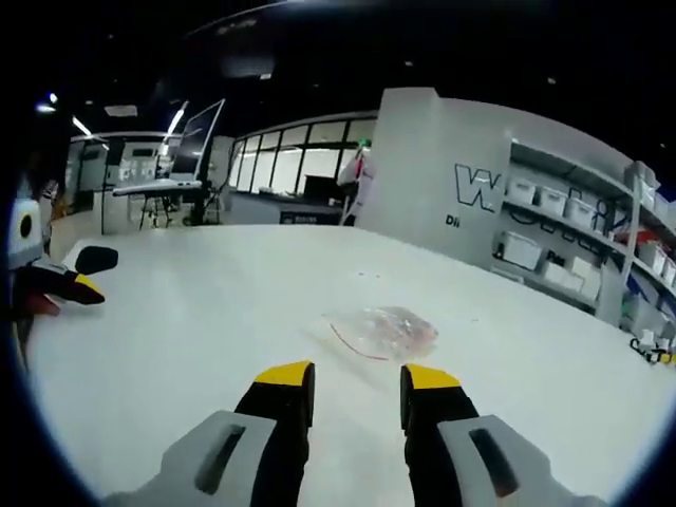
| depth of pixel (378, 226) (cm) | 283.7 |
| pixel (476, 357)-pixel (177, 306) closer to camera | pixel (177, 306) |
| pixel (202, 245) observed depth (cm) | 42.1 |
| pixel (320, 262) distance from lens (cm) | 48.2 |
